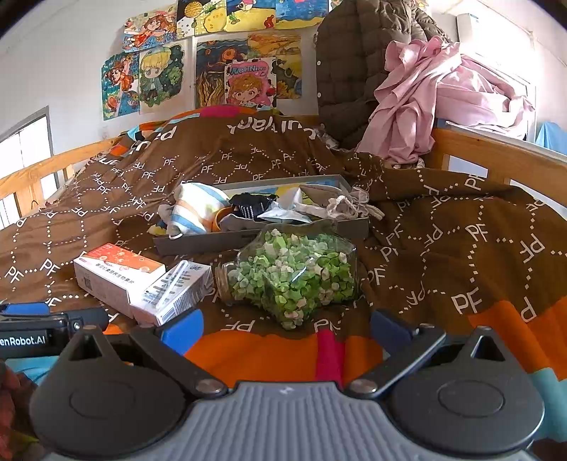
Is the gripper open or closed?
It is open
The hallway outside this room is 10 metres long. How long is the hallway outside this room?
10 metres
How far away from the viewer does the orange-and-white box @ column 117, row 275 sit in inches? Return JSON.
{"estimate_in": 11.1}
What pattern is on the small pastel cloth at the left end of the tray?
Stripes
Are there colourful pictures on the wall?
Yes, there are
